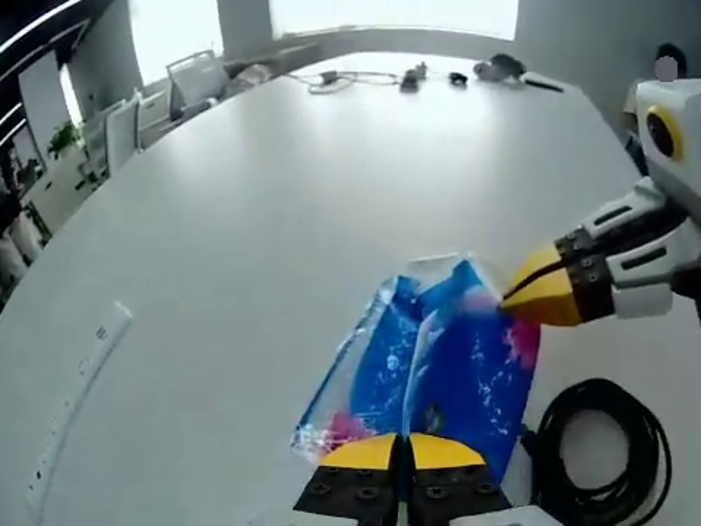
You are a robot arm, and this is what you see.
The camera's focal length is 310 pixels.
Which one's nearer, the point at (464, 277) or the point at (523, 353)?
point at (523, 353)
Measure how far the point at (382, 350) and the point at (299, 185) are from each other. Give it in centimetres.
28.1
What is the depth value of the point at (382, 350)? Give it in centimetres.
15.1
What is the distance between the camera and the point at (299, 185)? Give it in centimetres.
38.0
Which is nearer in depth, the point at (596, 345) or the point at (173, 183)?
point at (596, 345)
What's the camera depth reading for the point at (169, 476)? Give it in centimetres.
15.3
